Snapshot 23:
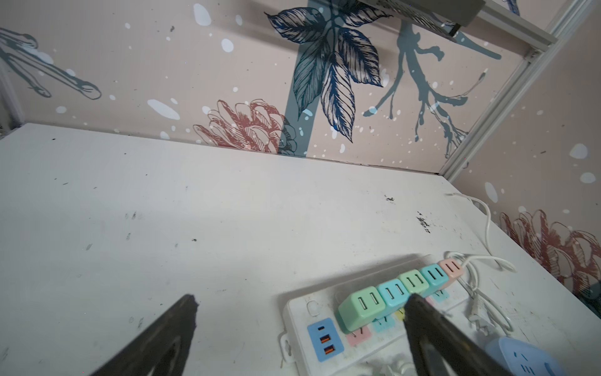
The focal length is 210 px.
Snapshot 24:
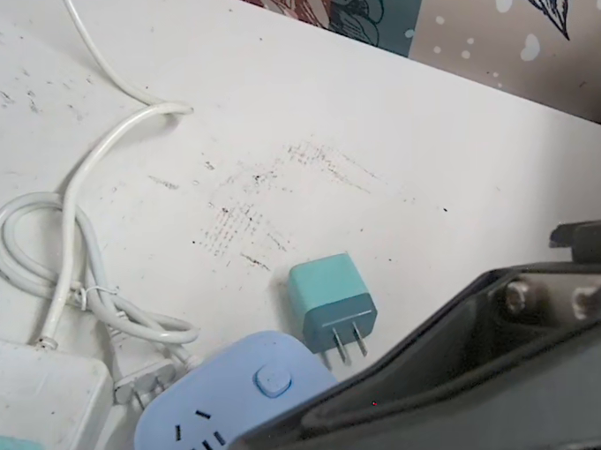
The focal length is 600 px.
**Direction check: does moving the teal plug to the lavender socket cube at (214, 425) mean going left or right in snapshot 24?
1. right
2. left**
2.

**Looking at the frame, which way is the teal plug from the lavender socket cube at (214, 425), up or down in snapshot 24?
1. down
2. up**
2.

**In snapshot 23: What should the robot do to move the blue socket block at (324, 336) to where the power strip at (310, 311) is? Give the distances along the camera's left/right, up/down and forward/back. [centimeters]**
Left: 1.6 cm, up: 1.8 cm, forward: 1.5 cm

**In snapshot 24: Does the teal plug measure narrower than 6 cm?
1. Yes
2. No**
1.

